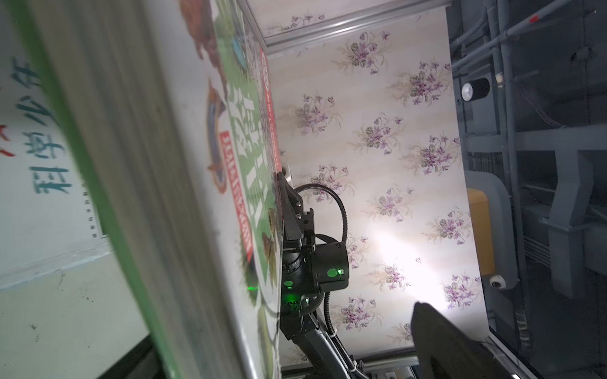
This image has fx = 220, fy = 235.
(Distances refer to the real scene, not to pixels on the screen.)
Input: How far off is point x=386, y=343 from point x=297, y=75? Roughly is fine. Tell me briefly.
Output: I get 92cm.
Input: Let me know the depth of point x=415, y=183. Roughly is fine. Tell me briefly.
Output: 73cm, roughly.
Input: How much distance lies between point x=320, y=292 and point x=415, y=183, point to point? Roughly is fine. Tell me briefly.
Output: Approximately 52cm.
Input: Point x=365, y=65 vs point x=386, y=343, which is nearer the lens? Tell me briefly.
Output: The nearer one is point x=365, y=65.
Input: I want to know how far point x=308, y=105 is from the camera. Roughly is fine. Tell me briefly.
Output: 70cm from the camera.
